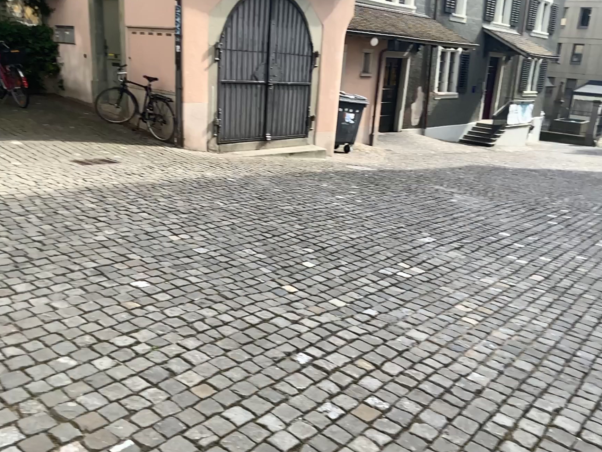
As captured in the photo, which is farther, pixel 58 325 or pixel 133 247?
pixel 133 247

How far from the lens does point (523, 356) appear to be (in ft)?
10.2

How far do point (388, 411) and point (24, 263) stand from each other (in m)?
2.45

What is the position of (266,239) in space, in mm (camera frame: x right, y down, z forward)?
(-295, 119, 4702)

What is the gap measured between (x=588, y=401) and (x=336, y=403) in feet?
4.27

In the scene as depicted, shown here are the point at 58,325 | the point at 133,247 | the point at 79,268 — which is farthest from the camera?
the point at 133,247

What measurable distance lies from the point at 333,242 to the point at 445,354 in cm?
205

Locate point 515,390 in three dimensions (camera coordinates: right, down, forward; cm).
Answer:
(105, 81, 271)

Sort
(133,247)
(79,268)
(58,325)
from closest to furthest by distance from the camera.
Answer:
(58,325) → (79,268) → (133,247)

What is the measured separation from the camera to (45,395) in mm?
2192

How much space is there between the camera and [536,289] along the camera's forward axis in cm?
433

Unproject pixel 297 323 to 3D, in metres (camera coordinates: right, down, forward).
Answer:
(-0.02, 0.56, 3.15)

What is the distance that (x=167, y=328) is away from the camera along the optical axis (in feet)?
9.39

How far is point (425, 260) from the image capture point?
4701 mm

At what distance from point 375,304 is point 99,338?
1.74 metres

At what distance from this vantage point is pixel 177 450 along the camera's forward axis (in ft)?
6.49

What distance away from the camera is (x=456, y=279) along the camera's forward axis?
14.2 ft

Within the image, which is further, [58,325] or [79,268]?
[79,268]

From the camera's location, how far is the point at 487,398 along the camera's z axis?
2.60m

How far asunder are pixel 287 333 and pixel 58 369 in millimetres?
1160

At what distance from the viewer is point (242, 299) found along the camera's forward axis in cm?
338

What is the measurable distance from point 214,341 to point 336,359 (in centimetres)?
62
